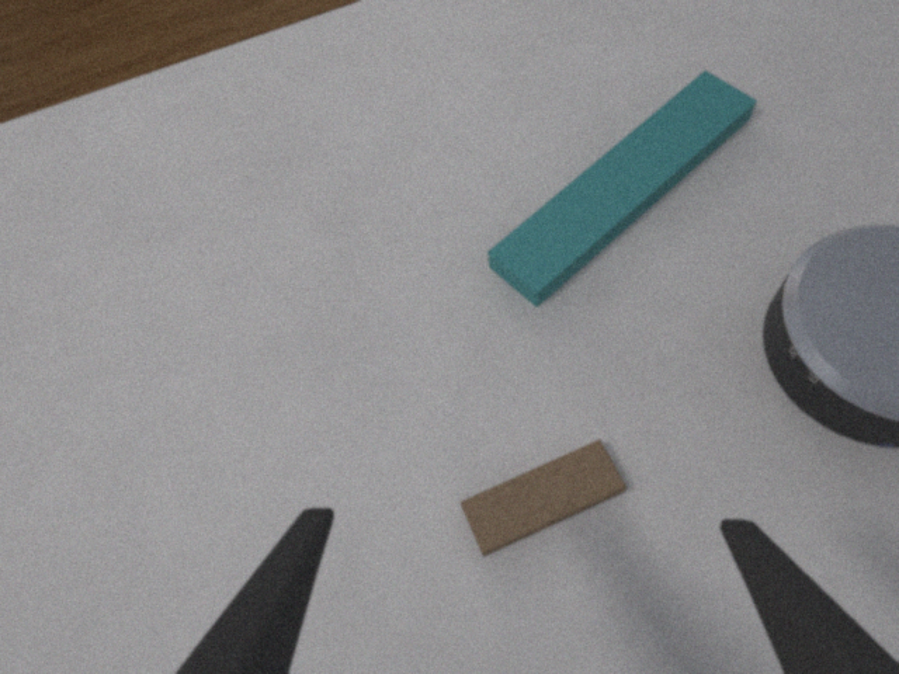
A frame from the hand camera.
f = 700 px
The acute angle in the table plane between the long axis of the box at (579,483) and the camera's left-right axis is 23°.
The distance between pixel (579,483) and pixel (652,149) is 16.5 cm.
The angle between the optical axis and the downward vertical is 28°.
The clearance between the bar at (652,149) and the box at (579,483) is 6.8 cm.
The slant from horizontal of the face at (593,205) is 0°.
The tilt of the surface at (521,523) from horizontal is 1°.
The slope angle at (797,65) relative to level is 0°.
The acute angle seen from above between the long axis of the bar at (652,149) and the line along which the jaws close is 44°.
